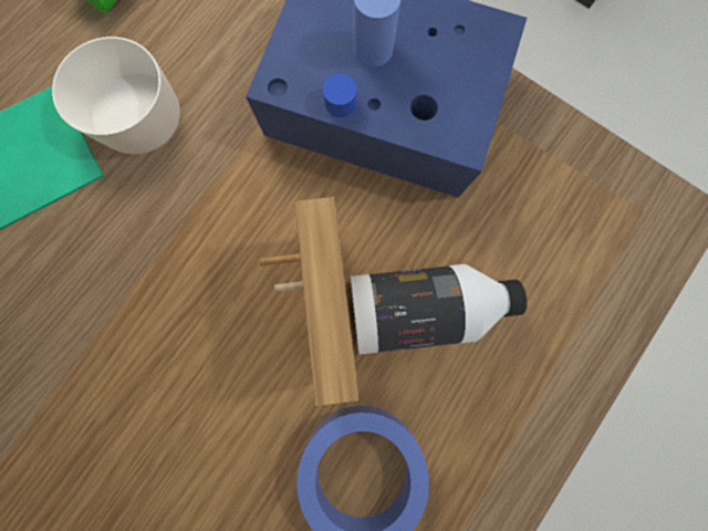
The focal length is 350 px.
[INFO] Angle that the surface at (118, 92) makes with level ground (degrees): 0 deg
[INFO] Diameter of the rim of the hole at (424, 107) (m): 0.023 meters
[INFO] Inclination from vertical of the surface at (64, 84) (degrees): 4 deg
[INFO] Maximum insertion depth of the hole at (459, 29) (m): 0.003 meters
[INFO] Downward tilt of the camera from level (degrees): 81 deg
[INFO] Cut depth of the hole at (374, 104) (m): 0.006 meters
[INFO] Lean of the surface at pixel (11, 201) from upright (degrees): 90 deg
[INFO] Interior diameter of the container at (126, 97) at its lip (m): 0.090 meters
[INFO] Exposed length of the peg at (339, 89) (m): 0.017 meters
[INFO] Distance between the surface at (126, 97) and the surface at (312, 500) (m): 0.405 meters
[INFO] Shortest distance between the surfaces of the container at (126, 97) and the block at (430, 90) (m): 0.081 meters
